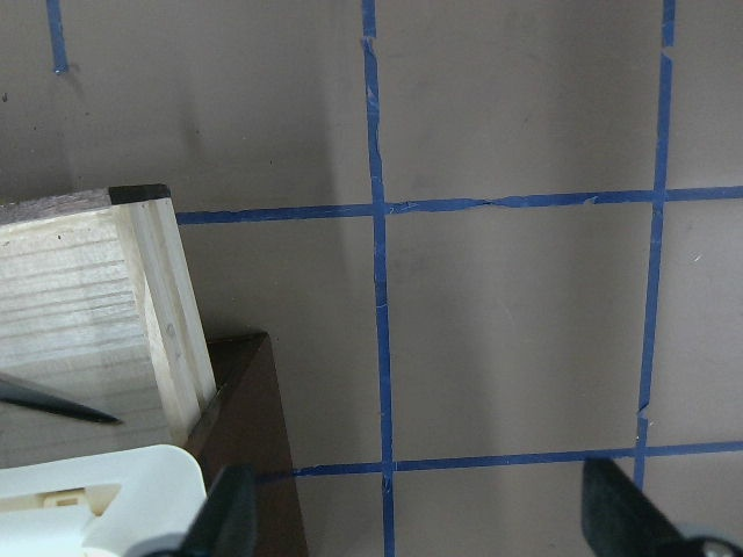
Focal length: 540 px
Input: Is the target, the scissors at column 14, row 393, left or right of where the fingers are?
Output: left
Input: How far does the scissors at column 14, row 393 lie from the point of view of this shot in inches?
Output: 13.7
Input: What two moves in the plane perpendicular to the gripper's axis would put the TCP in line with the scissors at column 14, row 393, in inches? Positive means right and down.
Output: [-9.7, 1.5]
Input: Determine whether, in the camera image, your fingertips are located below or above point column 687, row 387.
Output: below
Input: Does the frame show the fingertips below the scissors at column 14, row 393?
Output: yes
